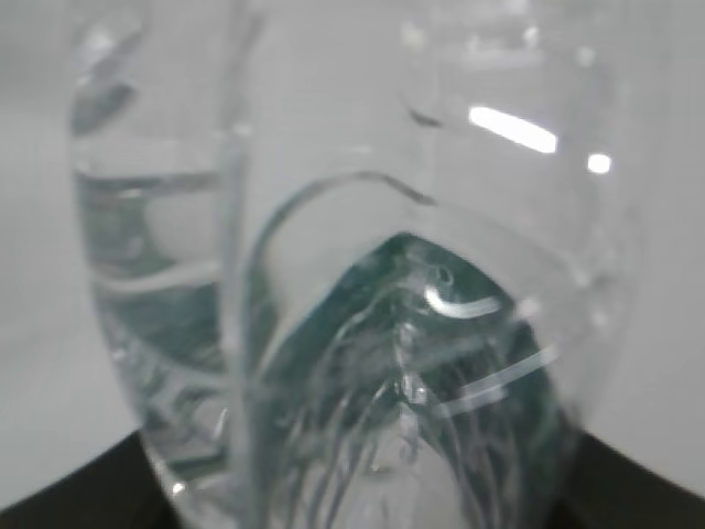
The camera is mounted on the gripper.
Query: Give me the range from the camera to the spot at pixel (x=52, y=328). (Unit: inches) Digits only.
Result: 8.7
Query: What's the range from the camera to the spot at pixel (x=24, y=494)? (Unit: inches) Digits only.
Result: 8.6
Query: Range to the spot at pixel (x=64, y=252)? (Unit: inches) Digits only.
Result: 8.7
Query: How far off is the spot at pixel (x=24, y=240) from whoever took this picture? (Unit: inches) Digits only.
Result: 8.0
